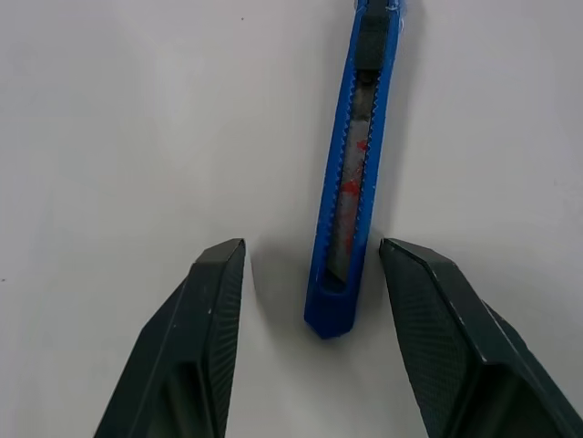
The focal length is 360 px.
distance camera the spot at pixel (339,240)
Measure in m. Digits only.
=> 0.102
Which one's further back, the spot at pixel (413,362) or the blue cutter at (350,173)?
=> blue cutter at (350,173)
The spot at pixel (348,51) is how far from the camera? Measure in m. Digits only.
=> 0.106
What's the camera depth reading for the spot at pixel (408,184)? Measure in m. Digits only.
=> 0.105
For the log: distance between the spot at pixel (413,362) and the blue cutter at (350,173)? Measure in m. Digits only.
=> 0.052
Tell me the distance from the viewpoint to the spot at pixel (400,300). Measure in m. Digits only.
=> 0.093
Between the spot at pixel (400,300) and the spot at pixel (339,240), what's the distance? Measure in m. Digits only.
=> 0.023
